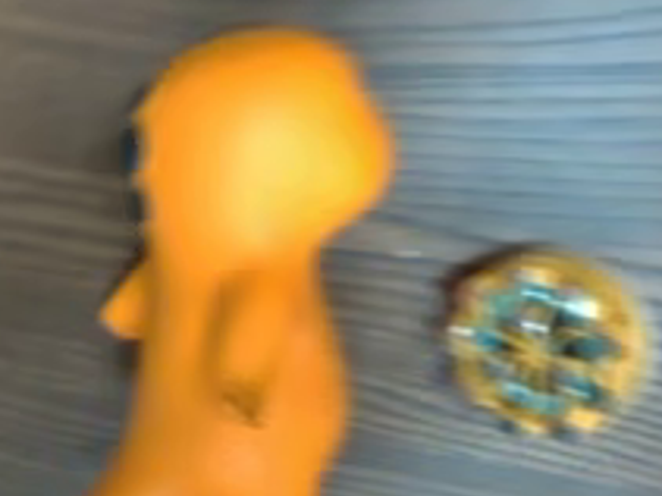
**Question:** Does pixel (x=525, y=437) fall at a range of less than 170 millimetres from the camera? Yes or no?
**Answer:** No.

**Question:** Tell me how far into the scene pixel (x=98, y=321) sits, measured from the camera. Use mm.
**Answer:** About 318 millimetres.

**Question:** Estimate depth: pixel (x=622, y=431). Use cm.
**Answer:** About 32.0 centimetres.

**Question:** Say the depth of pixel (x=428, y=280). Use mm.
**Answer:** About 315 millimetres.

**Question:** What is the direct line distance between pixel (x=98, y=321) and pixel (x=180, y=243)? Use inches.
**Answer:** About 3.0 inches.

